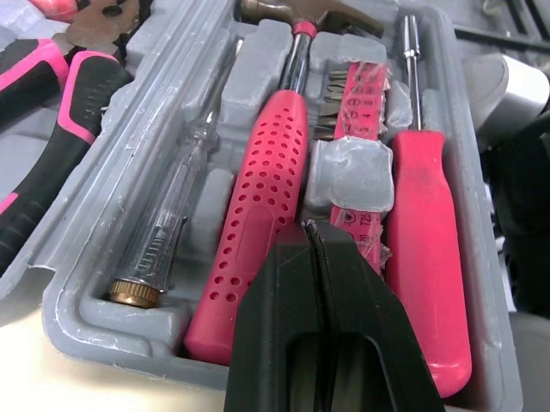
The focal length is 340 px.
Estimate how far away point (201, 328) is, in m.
0.087
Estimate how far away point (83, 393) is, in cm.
8.7
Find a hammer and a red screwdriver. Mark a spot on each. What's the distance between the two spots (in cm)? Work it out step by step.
Hammer: at (265, 196), depth: about 11.1 cm
Red screwdriver: at (420, 258), depth: about 10.1 cm
Difference across the image: about 5.1 cm
Depth difference = 11.1 - 10.1 = 1.0 cm
Total distance = sqrt(difference across the image^2 + depth difference^2) = sqrt(5.1^2 + 1.0^2) = 5.2 cm
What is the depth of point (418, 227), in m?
0.108
